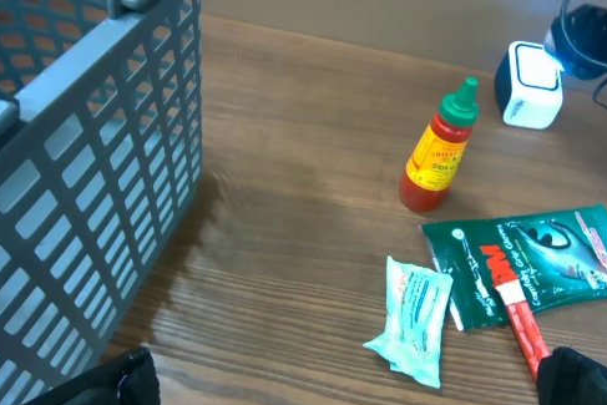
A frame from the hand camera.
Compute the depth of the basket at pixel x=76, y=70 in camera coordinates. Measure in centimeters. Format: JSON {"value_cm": 18.7}
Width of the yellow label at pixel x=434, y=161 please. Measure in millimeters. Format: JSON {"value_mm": 54}
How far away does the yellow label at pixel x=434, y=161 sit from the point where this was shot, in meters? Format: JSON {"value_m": 0.462}
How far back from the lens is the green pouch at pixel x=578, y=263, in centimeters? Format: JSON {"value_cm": 50.6}
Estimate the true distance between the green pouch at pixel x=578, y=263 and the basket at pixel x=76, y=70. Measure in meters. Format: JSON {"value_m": 0.535}
